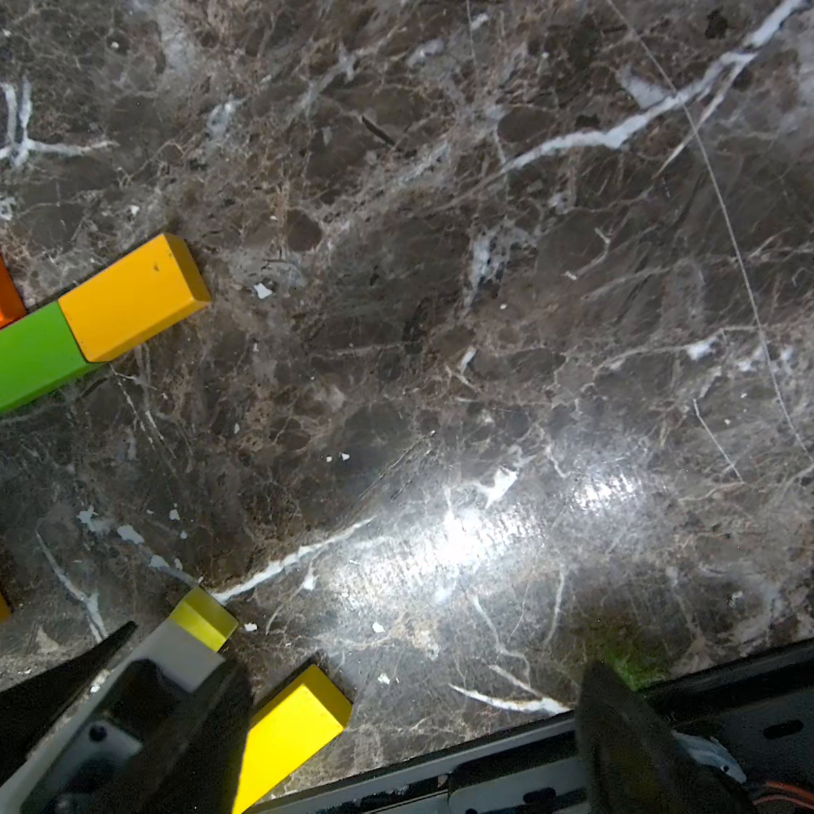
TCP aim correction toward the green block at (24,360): 18.0 centimetres to the left, then 1.5 centimetres up
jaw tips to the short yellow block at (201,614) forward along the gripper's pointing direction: 9.5 centimetres
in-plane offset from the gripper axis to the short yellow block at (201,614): 10.3 centimetres to the left, then 9.3 centimetres down
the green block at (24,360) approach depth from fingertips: 13.5 centimetres
